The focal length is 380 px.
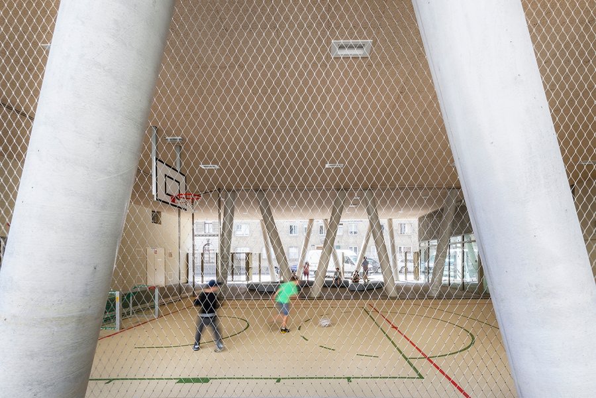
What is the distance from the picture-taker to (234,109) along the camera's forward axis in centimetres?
509

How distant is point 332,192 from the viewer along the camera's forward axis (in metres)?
12.1

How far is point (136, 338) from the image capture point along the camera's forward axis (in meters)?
6.20

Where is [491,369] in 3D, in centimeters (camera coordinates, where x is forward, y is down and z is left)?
(417, 189, -214)

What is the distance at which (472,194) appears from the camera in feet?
4.05

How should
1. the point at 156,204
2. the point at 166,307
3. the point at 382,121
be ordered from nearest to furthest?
the point at 382,121
the point at 166,307
the point at 156,204

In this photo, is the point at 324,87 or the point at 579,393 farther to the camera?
the point at 324,87

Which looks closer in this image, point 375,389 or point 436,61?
point 436,61

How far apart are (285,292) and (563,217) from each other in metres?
5.89

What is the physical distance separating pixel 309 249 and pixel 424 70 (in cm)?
2214

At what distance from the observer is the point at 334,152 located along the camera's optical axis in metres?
7.12

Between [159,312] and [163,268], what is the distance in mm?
5809

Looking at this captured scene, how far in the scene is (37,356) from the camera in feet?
3.73

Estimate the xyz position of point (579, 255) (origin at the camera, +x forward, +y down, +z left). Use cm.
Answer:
(112, 17, -84)

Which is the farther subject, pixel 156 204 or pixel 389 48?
pixel 156 204

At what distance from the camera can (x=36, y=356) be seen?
1.13 meters

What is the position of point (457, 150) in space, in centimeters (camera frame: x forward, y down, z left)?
(127, -16, -54)

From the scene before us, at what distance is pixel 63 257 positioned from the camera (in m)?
1.13

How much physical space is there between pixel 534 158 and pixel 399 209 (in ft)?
50.0

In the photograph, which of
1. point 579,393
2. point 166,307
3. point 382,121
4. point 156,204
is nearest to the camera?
point 579,393

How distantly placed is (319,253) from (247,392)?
21.4 meters

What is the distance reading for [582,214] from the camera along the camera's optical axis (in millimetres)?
9477

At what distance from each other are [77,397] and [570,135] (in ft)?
22.8
